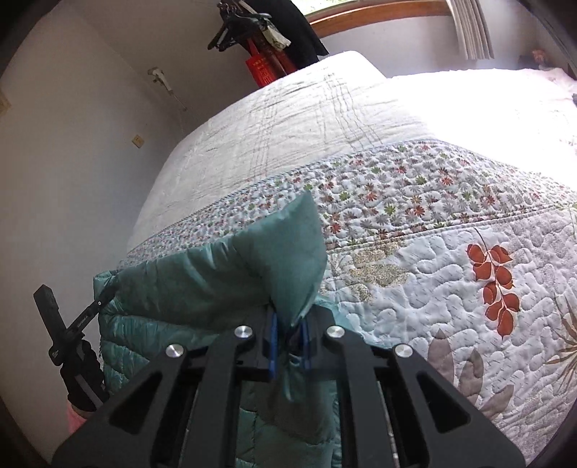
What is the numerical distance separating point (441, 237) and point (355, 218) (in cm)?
10.3

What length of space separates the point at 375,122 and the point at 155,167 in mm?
1550

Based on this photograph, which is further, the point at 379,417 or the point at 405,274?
the point at 405,274

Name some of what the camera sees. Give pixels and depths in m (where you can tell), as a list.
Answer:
- green puffer jacket (202, 281)
- red bag (261, 70): 1.073 m

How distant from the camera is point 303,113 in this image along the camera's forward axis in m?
0.458

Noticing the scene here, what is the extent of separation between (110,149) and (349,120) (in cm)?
149.6

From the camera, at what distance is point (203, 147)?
699mm

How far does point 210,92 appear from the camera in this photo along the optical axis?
1.311m

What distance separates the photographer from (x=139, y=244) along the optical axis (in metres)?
0.590

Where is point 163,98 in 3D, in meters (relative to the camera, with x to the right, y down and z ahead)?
(-0.998, -1.091, 1.290)

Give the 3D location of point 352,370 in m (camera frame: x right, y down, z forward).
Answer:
(0.019, 0.040, 0.055)

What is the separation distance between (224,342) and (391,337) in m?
0.163

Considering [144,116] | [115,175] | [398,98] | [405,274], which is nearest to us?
[405,274]

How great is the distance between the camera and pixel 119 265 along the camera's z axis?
63.1 cm

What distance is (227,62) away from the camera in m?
1.134

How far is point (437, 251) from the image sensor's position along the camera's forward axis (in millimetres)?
184

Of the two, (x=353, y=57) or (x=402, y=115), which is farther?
(x=353, y=57)

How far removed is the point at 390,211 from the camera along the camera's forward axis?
0.232 m
